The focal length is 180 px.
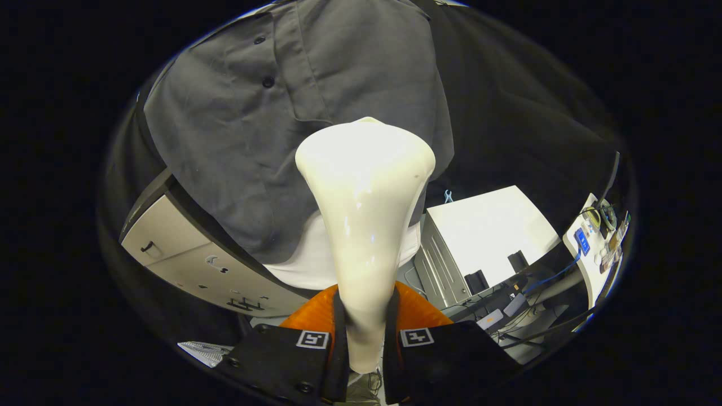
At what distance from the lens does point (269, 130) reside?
18.8cm

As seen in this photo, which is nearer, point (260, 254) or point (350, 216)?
point (350, 216)

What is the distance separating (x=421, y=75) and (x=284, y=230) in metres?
0.360

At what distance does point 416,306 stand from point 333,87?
27.4 cm

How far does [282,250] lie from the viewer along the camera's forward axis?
295 millimetres

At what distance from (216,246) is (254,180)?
0.736 feet

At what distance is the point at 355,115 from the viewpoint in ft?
0.724

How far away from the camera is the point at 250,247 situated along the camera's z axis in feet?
0.873

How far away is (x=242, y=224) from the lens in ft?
0.777

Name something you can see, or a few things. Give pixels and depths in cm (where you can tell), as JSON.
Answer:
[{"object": "cream-white garment steamer", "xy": [364, 215], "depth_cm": 11.2}, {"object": "light grey cabinet", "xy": [186, 254]}, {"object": "dark grey buttoned shirt", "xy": [271, 130], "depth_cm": 18.9}]

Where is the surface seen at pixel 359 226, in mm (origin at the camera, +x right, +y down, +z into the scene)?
(-4, 15, 112)

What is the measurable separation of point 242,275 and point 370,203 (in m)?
0.498

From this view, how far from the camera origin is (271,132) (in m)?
0.191

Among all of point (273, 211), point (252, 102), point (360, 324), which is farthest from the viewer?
point (273, 211)

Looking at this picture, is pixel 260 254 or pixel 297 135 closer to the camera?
pixel 297 135

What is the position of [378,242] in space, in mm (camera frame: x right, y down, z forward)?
(7, 26, 111)

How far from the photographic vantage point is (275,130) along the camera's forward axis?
0.191m

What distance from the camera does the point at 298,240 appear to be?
29.6cm
